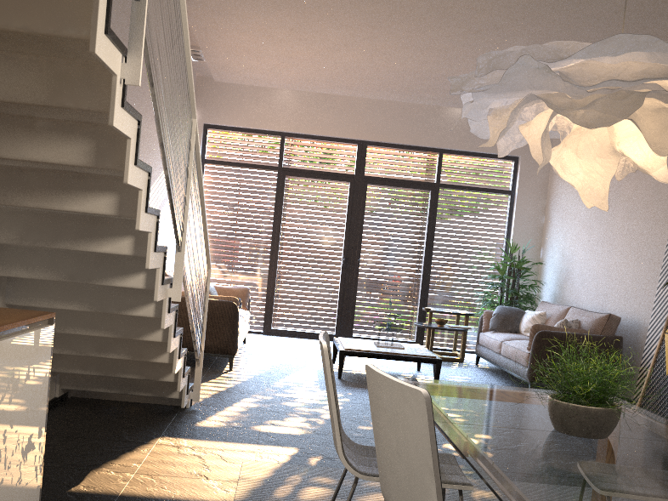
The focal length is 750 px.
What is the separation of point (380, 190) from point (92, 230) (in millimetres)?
7731

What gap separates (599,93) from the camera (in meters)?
2.19

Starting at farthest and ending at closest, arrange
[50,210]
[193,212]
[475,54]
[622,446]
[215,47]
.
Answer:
[215,47] → [475,54] → [193,212] → [50,210] → [622,446]

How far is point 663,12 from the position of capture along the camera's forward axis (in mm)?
6175

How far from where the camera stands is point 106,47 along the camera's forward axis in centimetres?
242

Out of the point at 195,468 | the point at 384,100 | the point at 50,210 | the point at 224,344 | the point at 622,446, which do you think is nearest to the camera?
the point at 622,446

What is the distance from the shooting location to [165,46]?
10.2 feet

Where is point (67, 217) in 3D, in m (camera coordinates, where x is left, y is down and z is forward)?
(1.24, -0.15, 3.49)

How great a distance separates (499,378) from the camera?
8638 mm

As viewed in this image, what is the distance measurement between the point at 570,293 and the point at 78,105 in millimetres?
8073

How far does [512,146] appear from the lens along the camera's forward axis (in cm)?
283

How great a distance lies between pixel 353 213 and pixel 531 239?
2513mm

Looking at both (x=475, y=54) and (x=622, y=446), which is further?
(x=475, y=54)

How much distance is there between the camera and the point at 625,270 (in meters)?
8.12

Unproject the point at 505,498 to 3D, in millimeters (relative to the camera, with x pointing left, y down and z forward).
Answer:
(-387, 560, 1675)

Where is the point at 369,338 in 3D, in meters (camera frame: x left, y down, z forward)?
(-0.51, 1.28, 10.88)

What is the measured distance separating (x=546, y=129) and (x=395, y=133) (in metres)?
8.62

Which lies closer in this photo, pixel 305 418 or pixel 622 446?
pixel 622 446

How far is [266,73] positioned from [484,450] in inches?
318

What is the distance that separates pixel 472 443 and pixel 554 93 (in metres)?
1.07

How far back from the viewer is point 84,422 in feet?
15.7

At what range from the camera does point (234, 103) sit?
10.7 m

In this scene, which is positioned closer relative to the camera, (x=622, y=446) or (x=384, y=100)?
(x=622, y=446)
